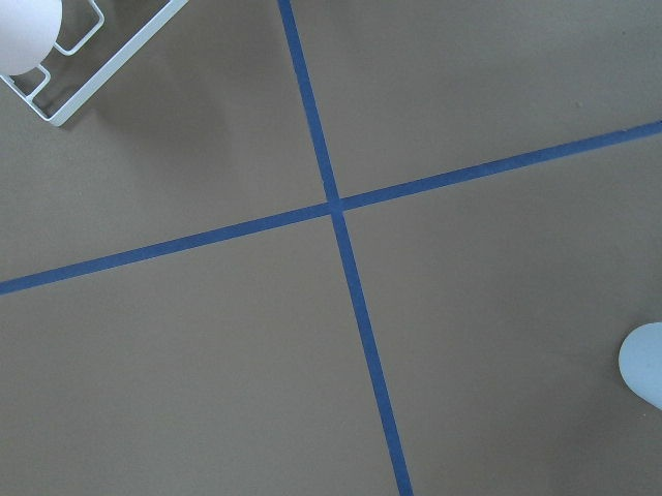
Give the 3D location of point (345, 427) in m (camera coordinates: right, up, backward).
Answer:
(0.011, -0.134, -0.366)

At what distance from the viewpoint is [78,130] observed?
1.291ft

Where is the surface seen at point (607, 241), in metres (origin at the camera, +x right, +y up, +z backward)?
(0.212, 0.007, -0.369)

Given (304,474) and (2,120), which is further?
(2,120)

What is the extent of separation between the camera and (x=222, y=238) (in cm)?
38.1

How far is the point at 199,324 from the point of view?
0.377 m

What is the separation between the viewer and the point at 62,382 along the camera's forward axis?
1.237 feet

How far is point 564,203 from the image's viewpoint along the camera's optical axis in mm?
373

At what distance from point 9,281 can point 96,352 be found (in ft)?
0.304

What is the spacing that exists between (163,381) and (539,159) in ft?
1.117

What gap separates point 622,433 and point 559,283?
12.0 cm

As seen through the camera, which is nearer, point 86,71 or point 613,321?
point 613,321

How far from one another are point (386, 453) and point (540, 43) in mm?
344

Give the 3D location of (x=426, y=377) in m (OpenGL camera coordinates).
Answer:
(0.072, -0.097, -0.367)

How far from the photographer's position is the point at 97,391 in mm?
375

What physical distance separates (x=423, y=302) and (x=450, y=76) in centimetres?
18.1

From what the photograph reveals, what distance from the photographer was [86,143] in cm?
39.2

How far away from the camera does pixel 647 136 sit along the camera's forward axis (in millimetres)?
375

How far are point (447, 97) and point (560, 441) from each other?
27.8 cm

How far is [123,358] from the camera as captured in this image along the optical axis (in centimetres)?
37.7

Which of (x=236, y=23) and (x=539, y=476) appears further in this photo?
(x=236, y=23)
